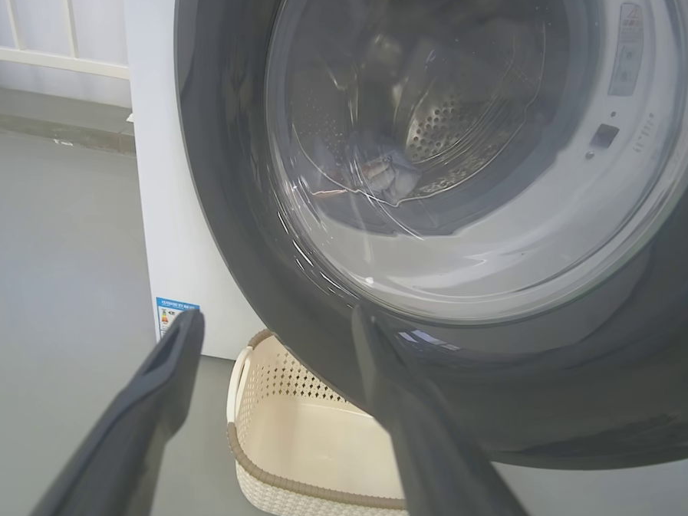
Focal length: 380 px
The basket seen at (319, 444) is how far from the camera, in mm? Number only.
532
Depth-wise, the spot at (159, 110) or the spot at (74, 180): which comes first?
spot at (159, 110)
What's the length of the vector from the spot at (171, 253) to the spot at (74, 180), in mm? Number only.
716
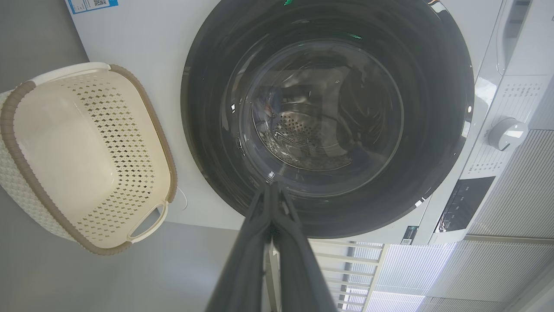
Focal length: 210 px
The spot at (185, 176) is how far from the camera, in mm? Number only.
481
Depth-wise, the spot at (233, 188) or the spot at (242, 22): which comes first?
spot at (242, 22)
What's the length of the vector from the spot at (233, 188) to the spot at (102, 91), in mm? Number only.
292
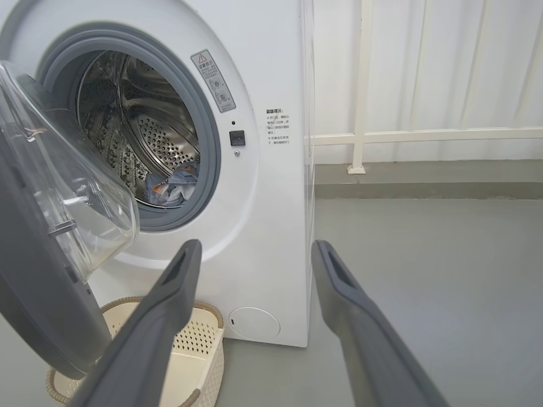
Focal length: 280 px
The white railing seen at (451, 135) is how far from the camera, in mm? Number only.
1055
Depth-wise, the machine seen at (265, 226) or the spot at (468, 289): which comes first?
machine seen at (265, 226)
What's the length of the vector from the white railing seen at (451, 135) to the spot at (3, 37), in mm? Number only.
1259
